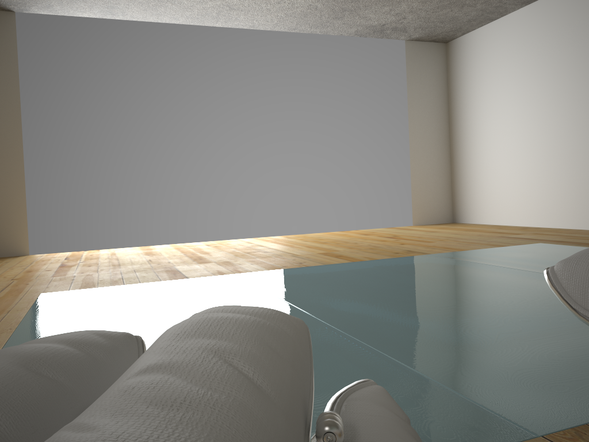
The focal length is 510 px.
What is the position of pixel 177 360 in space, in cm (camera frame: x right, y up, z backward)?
(-7, -9, -29)

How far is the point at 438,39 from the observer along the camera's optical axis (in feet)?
22.1

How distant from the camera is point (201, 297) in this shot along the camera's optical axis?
2.50m

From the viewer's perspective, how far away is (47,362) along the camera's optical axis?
38 centimetres

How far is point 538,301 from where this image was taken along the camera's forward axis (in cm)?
209

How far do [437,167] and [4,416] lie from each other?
6.95 metres

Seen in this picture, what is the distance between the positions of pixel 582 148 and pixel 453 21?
2132 mm

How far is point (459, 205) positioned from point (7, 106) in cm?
548

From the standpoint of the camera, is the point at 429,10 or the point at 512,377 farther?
the point at 429,10

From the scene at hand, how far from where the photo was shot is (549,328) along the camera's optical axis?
169 cm

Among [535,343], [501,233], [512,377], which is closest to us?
[512,377]

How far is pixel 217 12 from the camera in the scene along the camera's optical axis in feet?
17.7

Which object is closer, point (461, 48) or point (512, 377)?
point (512, 377)

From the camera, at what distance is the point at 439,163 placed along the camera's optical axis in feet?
22.7

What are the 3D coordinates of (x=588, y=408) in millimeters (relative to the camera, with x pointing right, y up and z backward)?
(623, -431, -1082)

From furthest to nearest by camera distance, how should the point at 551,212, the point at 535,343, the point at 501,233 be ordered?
the point at 551,212 > the point at 501,233 > the point at 535,343

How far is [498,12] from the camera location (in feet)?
19.0

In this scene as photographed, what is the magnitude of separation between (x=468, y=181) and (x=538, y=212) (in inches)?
46.8

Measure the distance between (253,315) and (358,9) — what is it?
559cm

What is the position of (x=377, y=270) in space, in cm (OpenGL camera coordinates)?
(50, -39, -309)

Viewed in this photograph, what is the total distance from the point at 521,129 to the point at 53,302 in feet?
16.9

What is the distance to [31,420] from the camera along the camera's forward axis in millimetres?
328

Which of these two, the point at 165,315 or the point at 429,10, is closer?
the point at 165,315
